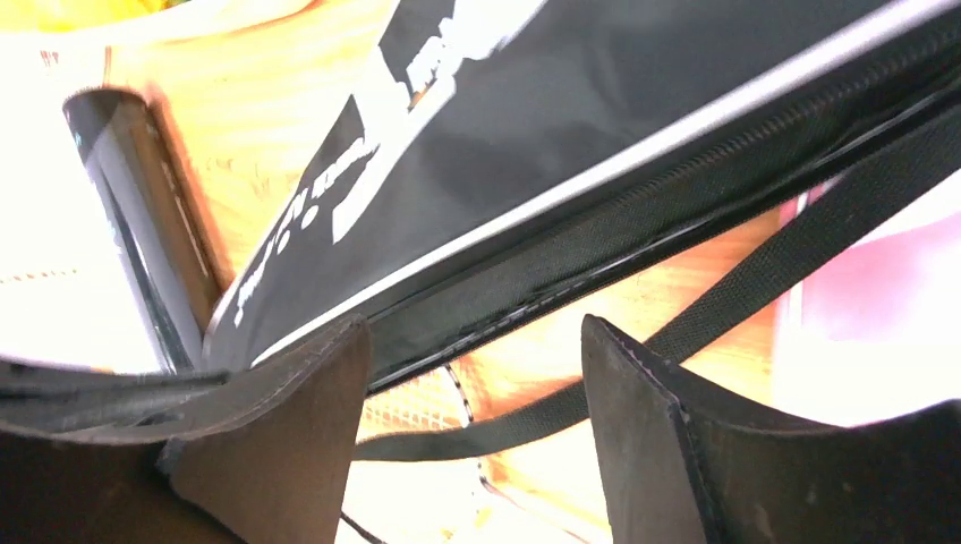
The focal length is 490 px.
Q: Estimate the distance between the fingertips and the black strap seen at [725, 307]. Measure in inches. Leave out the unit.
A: 4.7
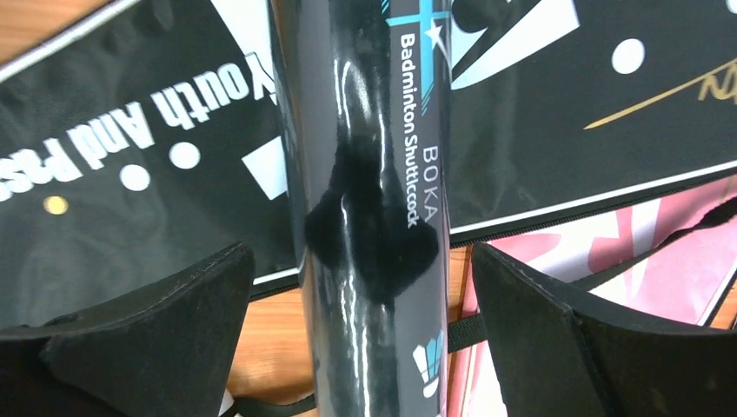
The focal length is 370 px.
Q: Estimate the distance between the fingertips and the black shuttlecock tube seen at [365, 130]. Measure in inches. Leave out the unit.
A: 2.0
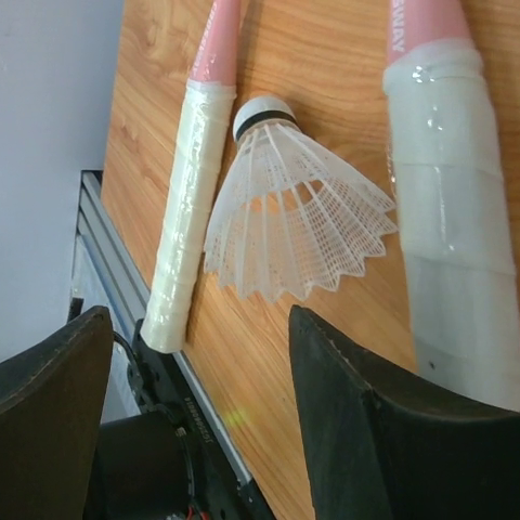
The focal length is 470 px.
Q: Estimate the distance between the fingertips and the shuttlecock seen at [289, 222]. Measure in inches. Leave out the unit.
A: 2.6
